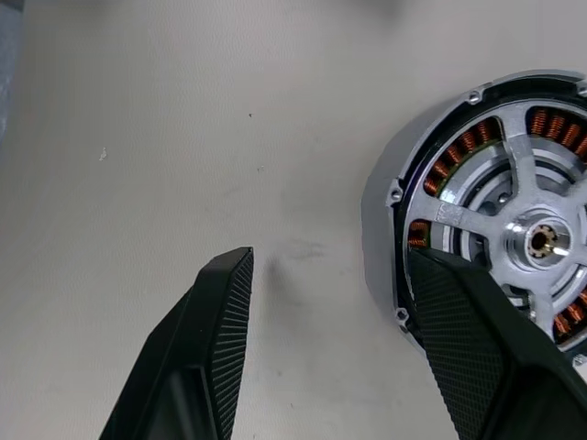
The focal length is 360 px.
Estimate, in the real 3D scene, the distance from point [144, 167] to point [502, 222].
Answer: 0.114 m.
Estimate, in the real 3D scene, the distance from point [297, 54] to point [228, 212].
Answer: 0.060 m.
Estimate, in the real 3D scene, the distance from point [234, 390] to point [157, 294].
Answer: 0.061 m.
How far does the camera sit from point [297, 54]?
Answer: 0.124 m.
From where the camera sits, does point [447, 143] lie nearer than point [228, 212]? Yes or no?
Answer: Yes.
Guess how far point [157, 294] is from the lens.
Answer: 0.123 m.
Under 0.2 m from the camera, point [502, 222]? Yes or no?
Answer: Yes.
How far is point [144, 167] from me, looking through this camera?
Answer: 0.121 m.
